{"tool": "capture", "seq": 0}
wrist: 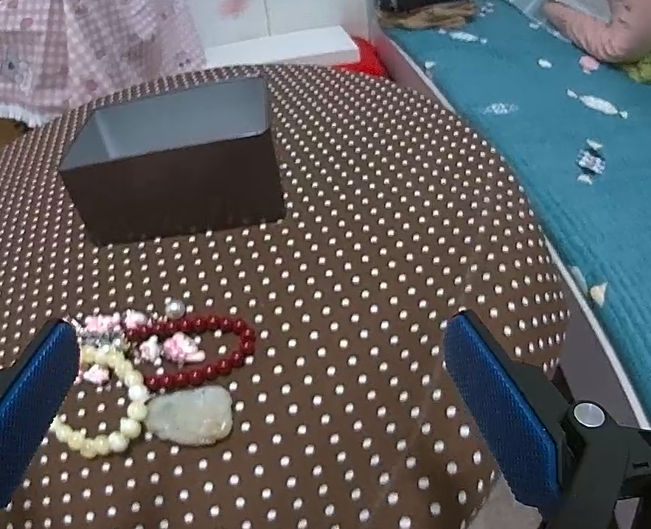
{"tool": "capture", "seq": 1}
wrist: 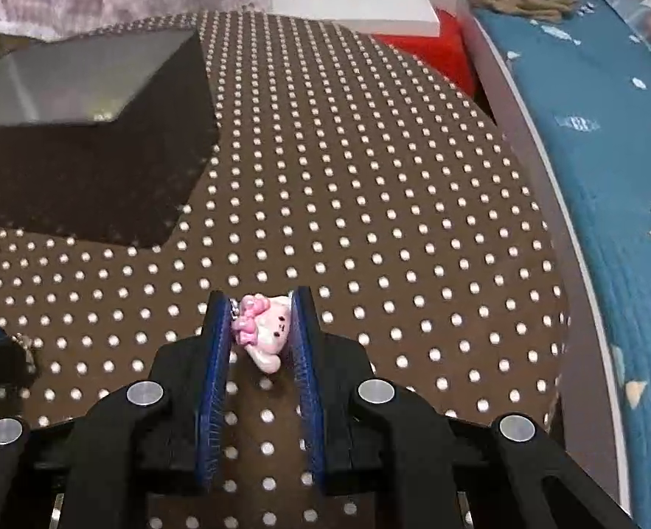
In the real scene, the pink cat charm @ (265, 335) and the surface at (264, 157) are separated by thirteen centimetres, point to point.
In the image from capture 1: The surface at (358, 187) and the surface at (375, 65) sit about thirteen centimetres from each other.
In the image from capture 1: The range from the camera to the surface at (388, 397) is eight centimetres.
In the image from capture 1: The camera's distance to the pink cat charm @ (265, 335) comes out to thirteen centimetres.
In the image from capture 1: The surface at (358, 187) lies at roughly twenty-two centimetres from the camera.
